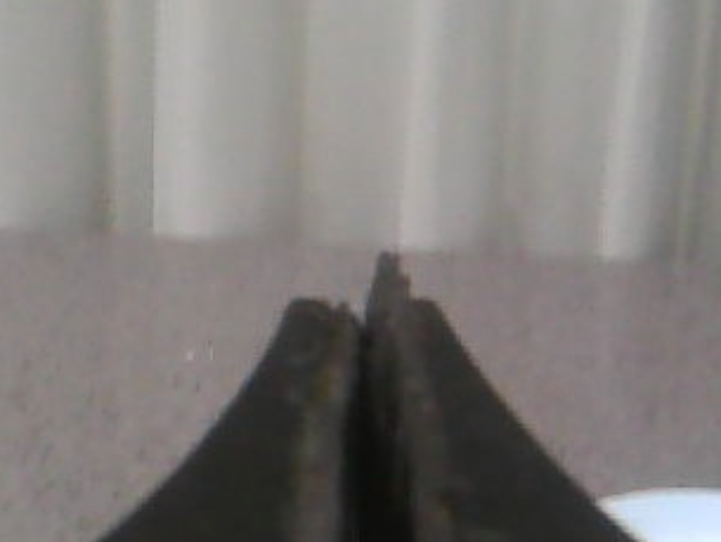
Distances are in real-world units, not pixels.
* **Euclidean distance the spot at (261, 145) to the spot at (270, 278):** 107 millimetres
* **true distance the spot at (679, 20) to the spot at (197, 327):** 364 millimetres
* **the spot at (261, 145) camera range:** 805 millimetres
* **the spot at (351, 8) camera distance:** 766 millimetres
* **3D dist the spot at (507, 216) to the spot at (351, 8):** 184 millimetres
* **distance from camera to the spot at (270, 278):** 751 millimetres
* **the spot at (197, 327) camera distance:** 679 millimetres
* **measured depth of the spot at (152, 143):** 812 millimetres
